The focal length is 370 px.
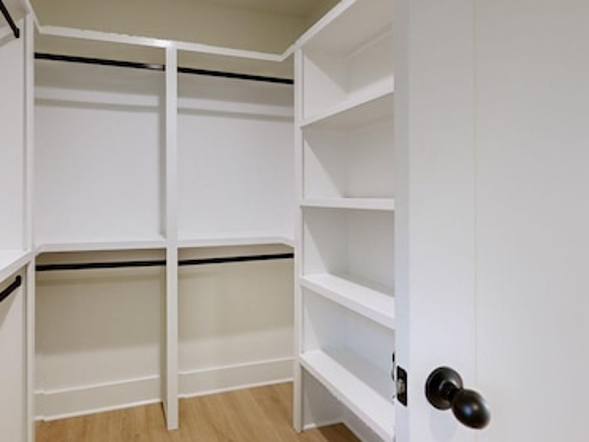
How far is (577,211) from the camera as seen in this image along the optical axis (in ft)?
1.95

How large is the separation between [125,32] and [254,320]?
6.15 ft

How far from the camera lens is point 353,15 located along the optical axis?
1463 millimetres

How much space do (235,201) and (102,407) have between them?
137cm

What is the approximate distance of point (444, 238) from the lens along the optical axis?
56cm

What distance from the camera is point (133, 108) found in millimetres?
1922

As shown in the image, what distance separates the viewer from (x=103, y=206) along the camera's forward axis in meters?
1.90

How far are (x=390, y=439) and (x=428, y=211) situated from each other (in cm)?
109

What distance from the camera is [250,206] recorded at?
229 centimetres

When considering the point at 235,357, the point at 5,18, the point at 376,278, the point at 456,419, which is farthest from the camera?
the point at 235,357

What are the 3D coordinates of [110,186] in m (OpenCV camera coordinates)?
(-1.04, -0.20, 1.91)

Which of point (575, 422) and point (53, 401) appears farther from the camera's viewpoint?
point (53, 401)

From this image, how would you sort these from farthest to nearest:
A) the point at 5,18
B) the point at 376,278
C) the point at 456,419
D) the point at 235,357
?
1. the point at 235,357
2. the point at 376,278
3. the point at 5,18
4. the point at 456,419

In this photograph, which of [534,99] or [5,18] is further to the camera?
[5,18]

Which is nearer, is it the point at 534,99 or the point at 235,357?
the point at 534,99

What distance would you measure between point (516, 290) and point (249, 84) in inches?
77.1

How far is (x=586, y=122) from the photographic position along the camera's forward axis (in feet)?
1.91

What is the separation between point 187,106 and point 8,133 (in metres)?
1.03

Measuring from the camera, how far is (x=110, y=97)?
6.09 ft

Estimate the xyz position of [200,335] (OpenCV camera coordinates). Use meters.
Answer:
(-0.59, 0.68, 2.21)

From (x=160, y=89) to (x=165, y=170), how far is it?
499 millimetres

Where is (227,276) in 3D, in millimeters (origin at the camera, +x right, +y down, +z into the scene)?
(-442, 336, 2266)

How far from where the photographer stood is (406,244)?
1.80ft
